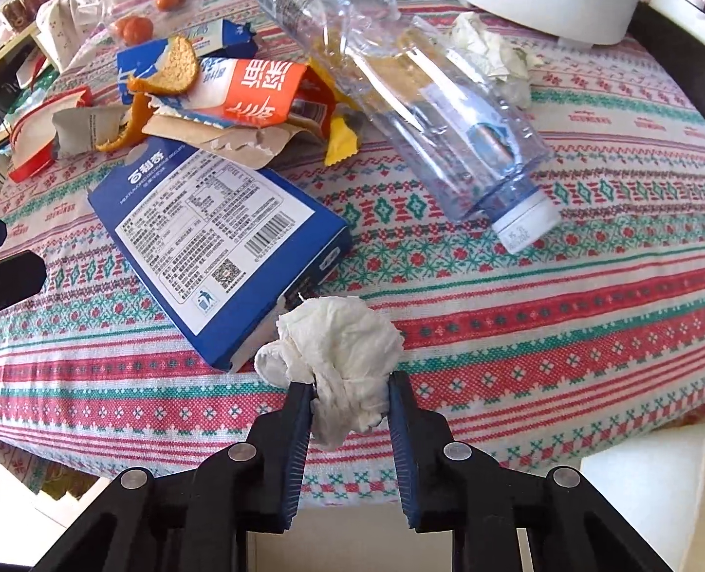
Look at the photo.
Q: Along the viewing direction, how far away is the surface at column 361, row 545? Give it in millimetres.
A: 381 mm
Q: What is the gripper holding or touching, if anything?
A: The gripper has a crumpled white tissue between its two black fingers.
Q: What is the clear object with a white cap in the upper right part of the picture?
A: An empty plastic bottle
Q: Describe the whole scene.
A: A black two-fingered gripper reaches over a table covered with a patterned red, green and white cloth. The table is littered with rubbish, including boxes, torn wrappers, pieces of orange peel, crumpled tissues and a clear plastic bottle. Part of a rounded white object is visible at the top right.
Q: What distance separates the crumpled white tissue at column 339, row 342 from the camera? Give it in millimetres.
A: 97 mm
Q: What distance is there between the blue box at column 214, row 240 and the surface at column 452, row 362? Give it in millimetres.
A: 125 mm
